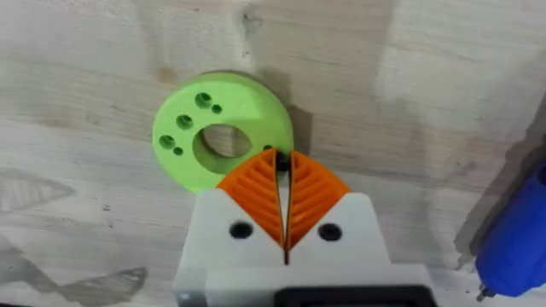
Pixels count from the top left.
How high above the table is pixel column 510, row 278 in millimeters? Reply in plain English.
Measured up from the table, pixel column 510, row 278 is at 41 mm.

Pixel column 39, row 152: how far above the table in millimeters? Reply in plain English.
Pixel column 39, row 152 is 0 mm above the table.

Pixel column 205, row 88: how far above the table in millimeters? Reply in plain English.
Pixel column 205, row 88 is 36 mm above the table.

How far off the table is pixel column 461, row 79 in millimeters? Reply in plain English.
Pixel column 461, row 79 is 0 mm above the table.

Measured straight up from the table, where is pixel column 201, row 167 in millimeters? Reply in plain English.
Measured up from the table, pixel column 201, row 167 is at 38 mm.

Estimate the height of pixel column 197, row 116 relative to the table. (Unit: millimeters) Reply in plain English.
Relative to the table, the height of pixel column 197, row 116 is 38 mm.

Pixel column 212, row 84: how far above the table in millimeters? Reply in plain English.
Measured up from the table, pixel column 212, row 84 is at 36 mm.

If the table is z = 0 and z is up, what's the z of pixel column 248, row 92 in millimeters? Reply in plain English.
Measured up from the table, pixel column 248, row 92 is at 35 mm.

